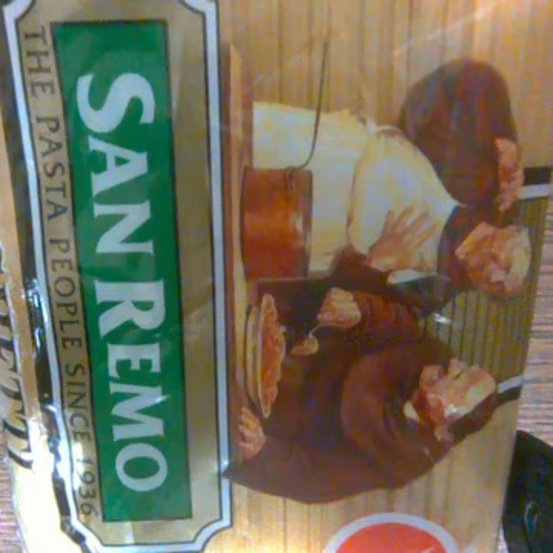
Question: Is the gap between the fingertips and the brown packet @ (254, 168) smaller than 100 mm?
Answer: Yes

